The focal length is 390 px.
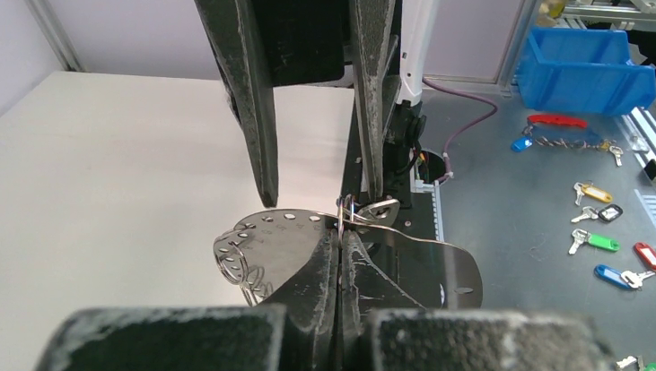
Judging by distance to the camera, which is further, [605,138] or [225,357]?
[605,138]

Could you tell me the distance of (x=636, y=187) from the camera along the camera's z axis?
24.79 inches

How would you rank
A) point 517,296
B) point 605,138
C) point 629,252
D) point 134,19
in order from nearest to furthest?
point 517,296 → point 629,252 → point 605,138 → point 134,19

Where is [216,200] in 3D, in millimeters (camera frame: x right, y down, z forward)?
(-181, 24, 637)

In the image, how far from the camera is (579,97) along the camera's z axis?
74.1 cm

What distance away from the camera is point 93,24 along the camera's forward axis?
0.895m

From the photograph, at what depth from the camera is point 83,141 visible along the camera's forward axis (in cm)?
74.5

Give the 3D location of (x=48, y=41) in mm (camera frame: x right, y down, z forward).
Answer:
(-640, -330, 909)

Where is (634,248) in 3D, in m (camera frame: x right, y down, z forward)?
(0.455, 0.094, 0.545)

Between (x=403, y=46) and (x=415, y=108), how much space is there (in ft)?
0.292

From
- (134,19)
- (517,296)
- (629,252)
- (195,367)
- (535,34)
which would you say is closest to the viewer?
(195,367)

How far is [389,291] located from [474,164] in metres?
0.643

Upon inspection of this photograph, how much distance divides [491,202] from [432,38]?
394 millimetres

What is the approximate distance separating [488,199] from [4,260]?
73.2 cm

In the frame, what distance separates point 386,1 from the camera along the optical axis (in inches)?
5.45

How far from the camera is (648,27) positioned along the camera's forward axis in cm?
107.9

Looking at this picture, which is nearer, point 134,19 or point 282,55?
point 282,55

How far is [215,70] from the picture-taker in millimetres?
940

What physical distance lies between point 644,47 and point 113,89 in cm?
173.7

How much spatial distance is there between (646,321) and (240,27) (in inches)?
23.57

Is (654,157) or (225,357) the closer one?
(225,357)

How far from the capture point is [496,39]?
79.4 centimetres

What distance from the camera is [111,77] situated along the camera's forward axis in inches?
35.42
